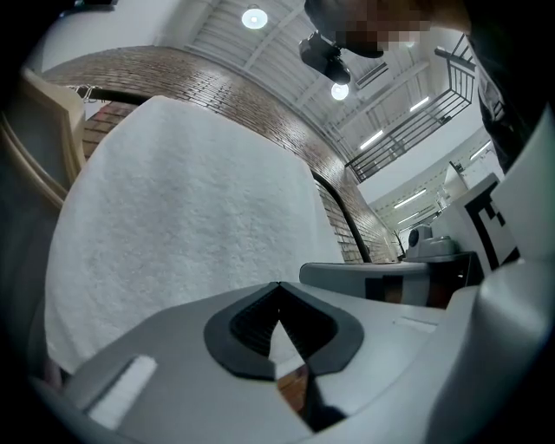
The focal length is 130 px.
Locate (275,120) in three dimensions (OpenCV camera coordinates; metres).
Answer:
(-0.043, -1.126, 1.264)

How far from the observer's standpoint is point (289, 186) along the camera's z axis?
24.5 cm

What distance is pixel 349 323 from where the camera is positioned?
51 mm

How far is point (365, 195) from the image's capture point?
3.115 meters

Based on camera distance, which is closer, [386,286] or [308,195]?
[386,286]

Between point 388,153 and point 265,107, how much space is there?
3.974 m

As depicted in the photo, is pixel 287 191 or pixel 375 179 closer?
pixel 287 191

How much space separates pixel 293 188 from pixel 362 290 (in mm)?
213

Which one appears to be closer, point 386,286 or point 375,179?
point 386,286

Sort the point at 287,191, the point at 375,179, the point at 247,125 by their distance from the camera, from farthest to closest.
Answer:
the point at 375,179 → the point at 247,125 → the point at 287,191

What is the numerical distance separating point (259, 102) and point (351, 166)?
3.714 meters

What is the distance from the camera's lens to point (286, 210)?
213mm

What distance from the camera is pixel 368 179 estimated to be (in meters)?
3.086

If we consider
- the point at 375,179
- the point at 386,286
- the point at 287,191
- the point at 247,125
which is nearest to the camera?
the point at 386,286

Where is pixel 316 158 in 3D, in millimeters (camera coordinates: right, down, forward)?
(469, -766, 1502)

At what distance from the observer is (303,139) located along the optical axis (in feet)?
5.291

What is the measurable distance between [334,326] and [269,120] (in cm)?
150.3

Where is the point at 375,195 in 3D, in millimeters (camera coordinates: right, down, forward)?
(2494, -634, 2933)

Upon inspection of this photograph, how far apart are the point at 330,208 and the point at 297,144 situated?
80.3 centimetres

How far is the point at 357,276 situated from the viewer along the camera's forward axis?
7.4 centimetres

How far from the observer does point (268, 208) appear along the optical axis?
18.8 cm

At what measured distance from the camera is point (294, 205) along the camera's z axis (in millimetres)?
231

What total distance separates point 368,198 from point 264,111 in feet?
10.490
